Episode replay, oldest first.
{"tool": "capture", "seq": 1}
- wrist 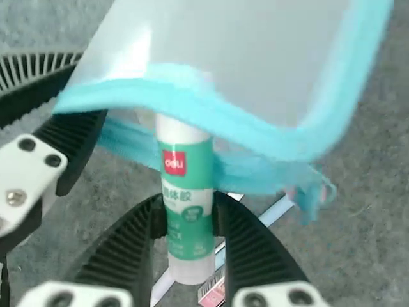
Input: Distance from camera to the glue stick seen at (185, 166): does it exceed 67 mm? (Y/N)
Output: Y.
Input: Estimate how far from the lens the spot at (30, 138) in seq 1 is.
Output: 116 mm.
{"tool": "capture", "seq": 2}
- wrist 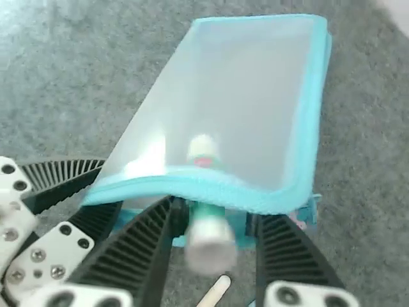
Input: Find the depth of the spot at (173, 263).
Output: 266 mm.
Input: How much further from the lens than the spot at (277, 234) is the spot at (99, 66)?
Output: 180 mm.
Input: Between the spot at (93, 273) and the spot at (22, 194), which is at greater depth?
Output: The spot at (22, 194).
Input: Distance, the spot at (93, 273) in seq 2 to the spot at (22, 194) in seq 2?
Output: 94 mm.
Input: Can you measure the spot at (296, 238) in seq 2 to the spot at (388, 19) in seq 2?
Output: 325 mm.
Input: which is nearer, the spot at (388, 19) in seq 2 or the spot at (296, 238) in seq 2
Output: The spot at (296, 238) in seq 2.
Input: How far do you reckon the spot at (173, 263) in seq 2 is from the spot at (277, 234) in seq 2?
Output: 187 mm.
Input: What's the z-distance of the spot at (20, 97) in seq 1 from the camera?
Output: 143 mm.
